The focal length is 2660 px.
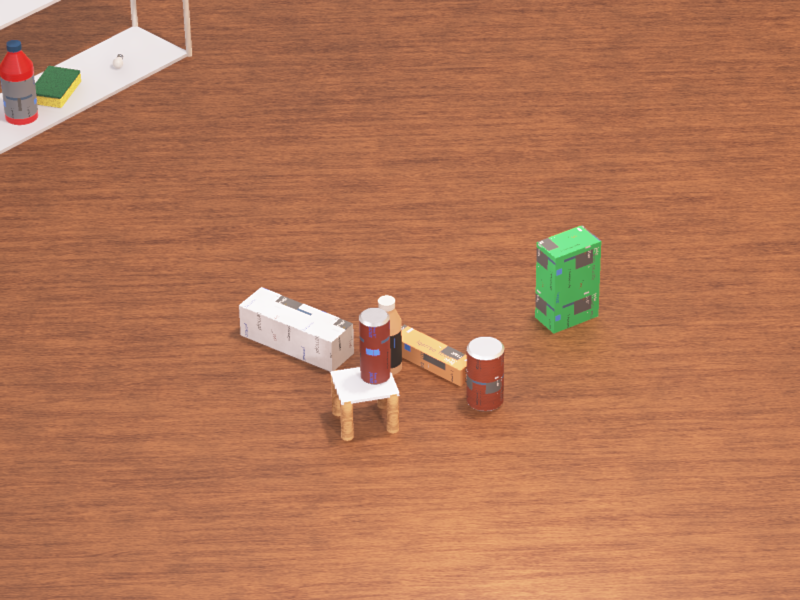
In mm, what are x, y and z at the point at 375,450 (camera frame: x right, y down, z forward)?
(-43, 262, 4627)

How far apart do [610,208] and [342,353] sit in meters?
0.717

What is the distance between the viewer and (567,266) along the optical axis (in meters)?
4.824

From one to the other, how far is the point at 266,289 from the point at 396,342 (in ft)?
0.960

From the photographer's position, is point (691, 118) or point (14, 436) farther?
point (691, 118)

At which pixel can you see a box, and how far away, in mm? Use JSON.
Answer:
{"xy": [567, 279], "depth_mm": 4842}

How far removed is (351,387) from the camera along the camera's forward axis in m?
4.631

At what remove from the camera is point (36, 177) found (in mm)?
5344

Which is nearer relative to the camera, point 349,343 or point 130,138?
point 349,343

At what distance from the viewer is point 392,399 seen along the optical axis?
4621 millimetres

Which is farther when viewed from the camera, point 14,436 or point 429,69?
point 429,69

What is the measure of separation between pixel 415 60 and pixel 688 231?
842mm

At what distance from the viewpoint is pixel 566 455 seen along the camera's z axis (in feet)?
15.123

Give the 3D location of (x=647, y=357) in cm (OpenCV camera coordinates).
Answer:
(45.0, 10.4, 483.5)

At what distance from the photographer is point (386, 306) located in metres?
4.723

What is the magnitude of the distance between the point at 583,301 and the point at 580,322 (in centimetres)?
4.6

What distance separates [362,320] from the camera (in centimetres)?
456.6

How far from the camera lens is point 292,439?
4.654 metres
